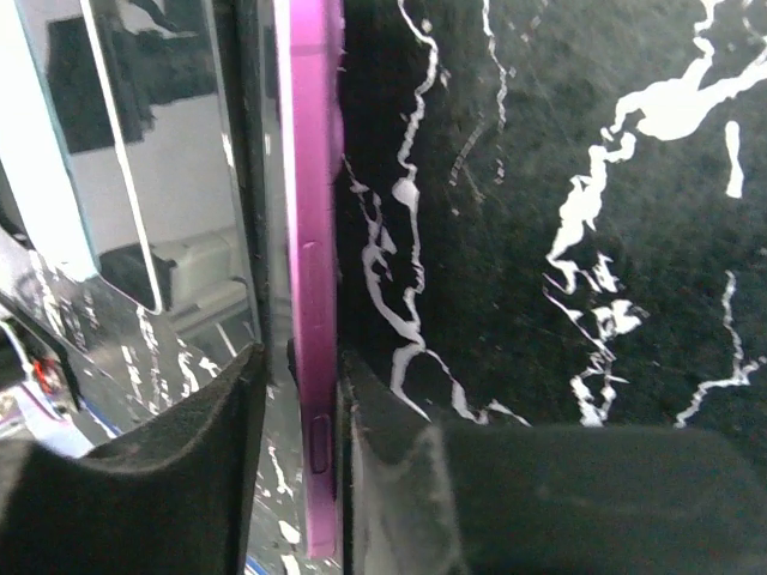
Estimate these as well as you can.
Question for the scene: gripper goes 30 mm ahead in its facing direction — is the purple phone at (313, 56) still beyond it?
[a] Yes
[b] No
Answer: b
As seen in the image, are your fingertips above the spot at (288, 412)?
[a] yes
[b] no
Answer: a
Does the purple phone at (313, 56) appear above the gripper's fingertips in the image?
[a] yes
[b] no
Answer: a
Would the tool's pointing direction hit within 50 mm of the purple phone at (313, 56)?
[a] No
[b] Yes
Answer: a
